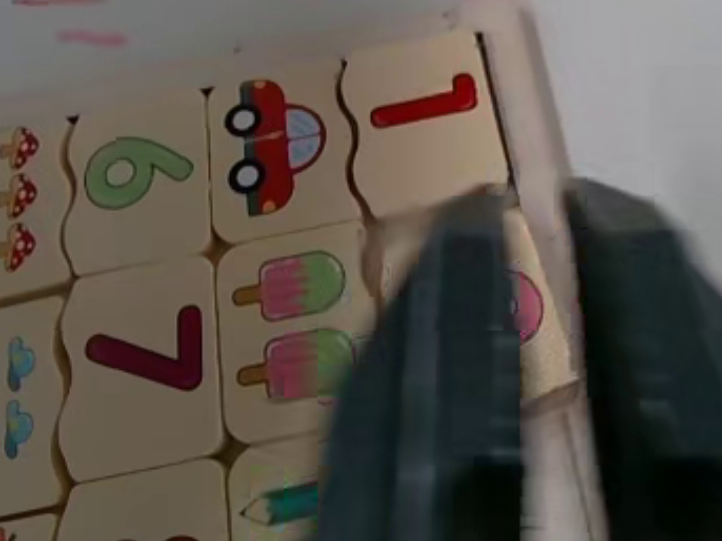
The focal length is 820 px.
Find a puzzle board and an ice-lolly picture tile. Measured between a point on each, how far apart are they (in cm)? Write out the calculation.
Puzzle board: pixel (81, 394), depth ~ 14.0 cm
Ice-lolly picture tile: pixel (142, 329), depth ~ 14.4 cm
Gap in the image plane ~ 1.4 cm
Depth gap = 14.4 - 14.0 = 0.4 cm
Distance = sqrt(gap in the image plane**2 + depth gap**2) = sqrt(1.4**2 + 0.4**2) = 1.5 cm
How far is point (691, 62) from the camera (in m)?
0.16
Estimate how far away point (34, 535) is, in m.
0.13
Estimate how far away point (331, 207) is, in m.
0.15
